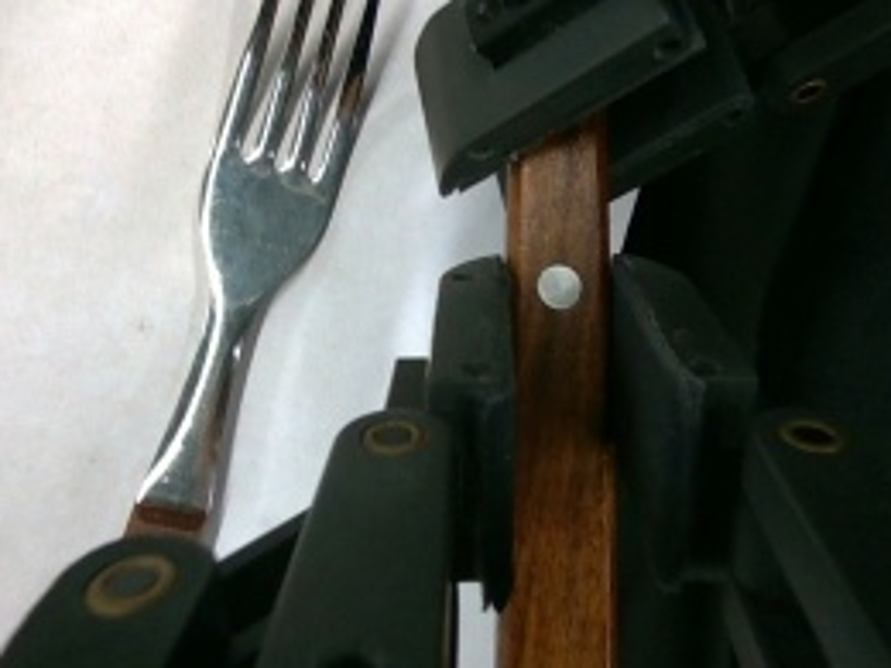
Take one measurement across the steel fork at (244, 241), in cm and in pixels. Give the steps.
Real size ≈ 2.0 cm
Edges: (198, 227), (303, 260)
Size in pixels = sqrt((303 - 198)^2 + (260 - 227)^2) = 110 px
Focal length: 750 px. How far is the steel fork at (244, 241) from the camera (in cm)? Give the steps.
Distance = focal length * real size / size in pixels = 750 * 2.0 / 110 = 13.6 cm
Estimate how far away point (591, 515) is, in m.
0.09
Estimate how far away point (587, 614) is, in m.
0.09
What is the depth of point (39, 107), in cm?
13.3
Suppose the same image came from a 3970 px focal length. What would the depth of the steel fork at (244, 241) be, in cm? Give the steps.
Distance = focal length * real size / size in pixels = 3970 * 2.0 / 110 = 72.2 cm
